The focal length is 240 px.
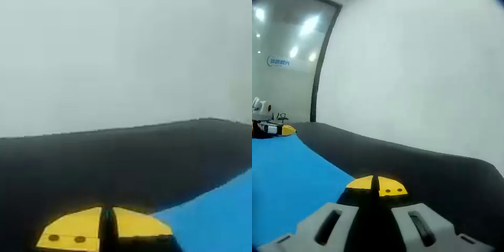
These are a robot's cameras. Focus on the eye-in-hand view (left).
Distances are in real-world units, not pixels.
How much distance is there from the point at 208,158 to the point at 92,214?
27.5cm

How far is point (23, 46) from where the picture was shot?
0.389 m

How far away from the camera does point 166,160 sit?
1.098 feet

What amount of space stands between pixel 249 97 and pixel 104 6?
655mm

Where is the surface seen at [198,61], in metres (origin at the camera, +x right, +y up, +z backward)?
(0.204, 0.174, -0.638)

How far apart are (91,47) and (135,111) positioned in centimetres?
17.7

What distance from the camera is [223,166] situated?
31.3 centimetres

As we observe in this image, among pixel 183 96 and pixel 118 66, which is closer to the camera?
pixel 118 66

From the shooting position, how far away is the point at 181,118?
64.5 cm

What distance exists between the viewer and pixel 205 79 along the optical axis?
2.194 ft

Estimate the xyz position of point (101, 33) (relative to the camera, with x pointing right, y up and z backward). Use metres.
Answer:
(-0.047, 0.186, -0.466)

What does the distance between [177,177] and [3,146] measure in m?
0.258

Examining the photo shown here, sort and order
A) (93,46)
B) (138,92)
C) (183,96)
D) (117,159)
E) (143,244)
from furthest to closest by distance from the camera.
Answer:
(183,96), (138,92), (93,46), (117,159), (143,244)

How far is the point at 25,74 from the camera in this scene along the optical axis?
0.404m

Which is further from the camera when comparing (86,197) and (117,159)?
(117,159)

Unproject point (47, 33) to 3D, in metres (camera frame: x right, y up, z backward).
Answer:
(-0.143, 0.168, -0.407)

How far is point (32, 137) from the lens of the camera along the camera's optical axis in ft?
1.350

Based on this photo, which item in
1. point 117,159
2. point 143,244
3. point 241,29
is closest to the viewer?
point 143,244

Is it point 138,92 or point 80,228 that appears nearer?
point 80,228

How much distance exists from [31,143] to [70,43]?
7.96 inches

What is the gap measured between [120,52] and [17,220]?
0.409 m

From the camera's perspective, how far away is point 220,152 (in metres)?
0.373

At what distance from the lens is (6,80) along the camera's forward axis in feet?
1.269
